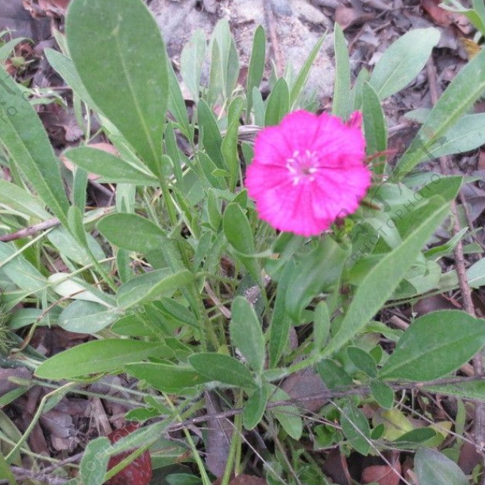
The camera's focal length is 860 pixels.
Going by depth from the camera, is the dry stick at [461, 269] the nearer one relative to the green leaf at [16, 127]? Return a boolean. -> false
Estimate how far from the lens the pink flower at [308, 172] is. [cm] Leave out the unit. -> 21.3
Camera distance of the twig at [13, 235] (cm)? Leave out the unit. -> 30.2
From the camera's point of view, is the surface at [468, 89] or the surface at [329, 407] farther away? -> surface at [329, 407]
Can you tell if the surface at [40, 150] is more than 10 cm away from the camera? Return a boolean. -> true
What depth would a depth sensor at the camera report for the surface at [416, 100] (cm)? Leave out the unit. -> 32.2
